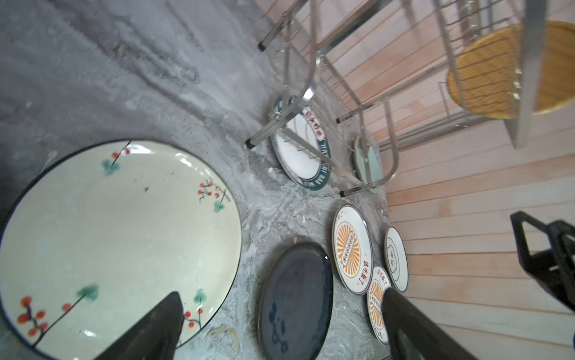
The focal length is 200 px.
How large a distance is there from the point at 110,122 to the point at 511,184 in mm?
1001

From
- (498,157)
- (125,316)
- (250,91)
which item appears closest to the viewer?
(125,316)

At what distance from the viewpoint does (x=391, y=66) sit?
624mm

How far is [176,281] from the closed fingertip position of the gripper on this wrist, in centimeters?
18.3

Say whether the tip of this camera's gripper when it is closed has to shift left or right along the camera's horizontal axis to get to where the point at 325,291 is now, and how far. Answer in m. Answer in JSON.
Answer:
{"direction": "right", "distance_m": 0.084}

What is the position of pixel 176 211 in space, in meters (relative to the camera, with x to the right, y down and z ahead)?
(-0.127, 0.029, 0.242)

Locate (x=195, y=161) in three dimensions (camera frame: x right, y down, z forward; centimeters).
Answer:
(-10.9, -2.8, 25.4)

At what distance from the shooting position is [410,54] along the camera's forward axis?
59.1cm

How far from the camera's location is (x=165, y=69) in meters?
0.272

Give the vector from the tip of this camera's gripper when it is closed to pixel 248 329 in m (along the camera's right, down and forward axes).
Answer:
(-0.045, 0.134, 0.183)

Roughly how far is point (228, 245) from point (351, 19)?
30.2 centimetres

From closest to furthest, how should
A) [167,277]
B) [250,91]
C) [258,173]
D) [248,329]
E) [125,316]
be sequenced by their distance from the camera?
[125,316] → [167,277] → [248,329] → [258,173] → [250,91]

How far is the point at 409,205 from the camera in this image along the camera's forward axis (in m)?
0.815

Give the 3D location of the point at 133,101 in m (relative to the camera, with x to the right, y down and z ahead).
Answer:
(-0.175, -0.092, 0.237)

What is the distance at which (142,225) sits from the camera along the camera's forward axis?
217 millimetres

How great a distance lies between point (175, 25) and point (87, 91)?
16.4 cm

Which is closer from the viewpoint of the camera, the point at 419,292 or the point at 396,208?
the point at 419,292

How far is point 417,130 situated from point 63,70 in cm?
102.9

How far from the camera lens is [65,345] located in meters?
0.161

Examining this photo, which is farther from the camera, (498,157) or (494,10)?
(498,157)

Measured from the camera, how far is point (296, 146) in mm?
436

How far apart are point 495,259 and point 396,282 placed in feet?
0.952

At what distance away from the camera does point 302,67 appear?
1.813 ft

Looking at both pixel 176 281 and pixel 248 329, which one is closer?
pixel 176 281

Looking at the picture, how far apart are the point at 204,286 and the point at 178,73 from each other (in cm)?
27.0

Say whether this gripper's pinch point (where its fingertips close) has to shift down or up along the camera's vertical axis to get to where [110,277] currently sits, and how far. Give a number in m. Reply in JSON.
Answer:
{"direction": "down", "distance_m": 0.029}

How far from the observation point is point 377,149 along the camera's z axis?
2.889 feet
